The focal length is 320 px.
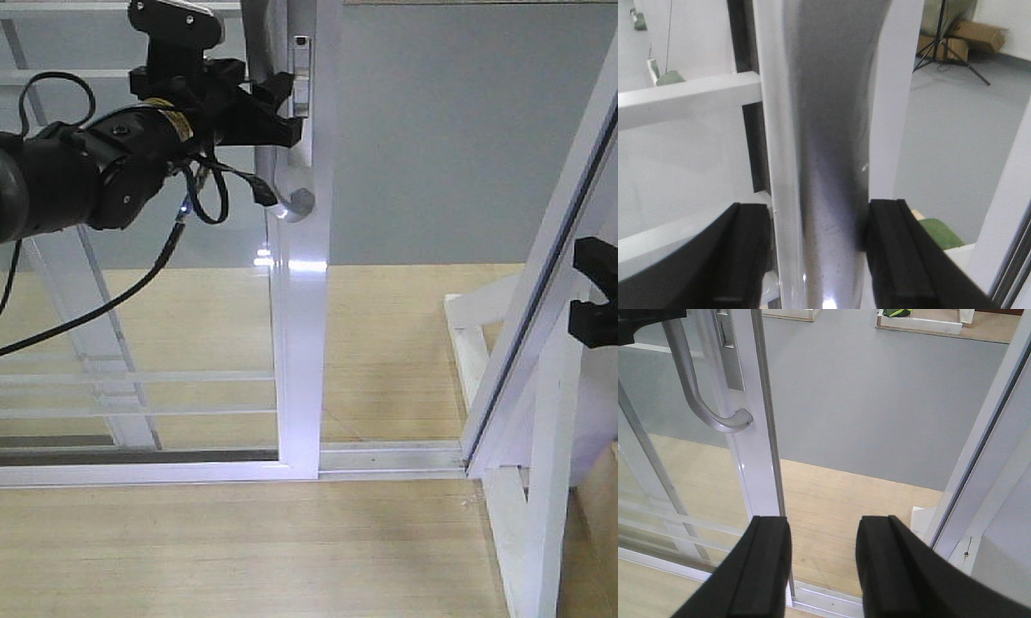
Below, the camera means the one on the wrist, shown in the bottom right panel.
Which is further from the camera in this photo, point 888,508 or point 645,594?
point 888,508

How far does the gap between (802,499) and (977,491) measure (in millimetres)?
912

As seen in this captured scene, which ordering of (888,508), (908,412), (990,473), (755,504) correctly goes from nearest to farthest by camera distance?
(990,473)
(755,504)
(888,508)
(908,412)

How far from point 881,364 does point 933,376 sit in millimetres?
335

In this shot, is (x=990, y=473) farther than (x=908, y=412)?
No

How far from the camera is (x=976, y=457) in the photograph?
0.46 meters

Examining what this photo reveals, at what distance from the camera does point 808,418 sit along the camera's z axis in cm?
170.9

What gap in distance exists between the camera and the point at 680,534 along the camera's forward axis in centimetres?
89.1

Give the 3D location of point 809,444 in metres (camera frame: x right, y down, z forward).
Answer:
(-0.075, -0.044, 1.560)

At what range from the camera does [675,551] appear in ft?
3.37

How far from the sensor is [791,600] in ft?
3.34

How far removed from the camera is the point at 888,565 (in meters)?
0.09

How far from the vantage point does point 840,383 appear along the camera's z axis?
1959mm

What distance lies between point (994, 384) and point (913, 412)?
4.520 ft

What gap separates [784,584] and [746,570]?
1.4 centimetres

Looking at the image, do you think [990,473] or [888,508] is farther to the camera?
[888,508]

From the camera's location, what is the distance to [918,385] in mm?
1956

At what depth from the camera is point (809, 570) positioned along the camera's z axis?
3.624 feet

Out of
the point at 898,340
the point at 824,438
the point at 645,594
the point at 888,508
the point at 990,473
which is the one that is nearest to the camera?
the point at 990,473

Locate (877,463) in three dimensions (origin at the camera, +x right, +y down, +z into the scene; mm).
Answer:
(240, 44, 1474)

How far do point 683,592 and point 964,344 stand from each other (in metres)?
2.32

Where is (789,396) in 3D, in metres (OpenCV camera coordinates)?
(-0.204, -0.332, 1.852)

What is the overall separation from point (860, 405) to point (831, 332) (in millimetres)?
931
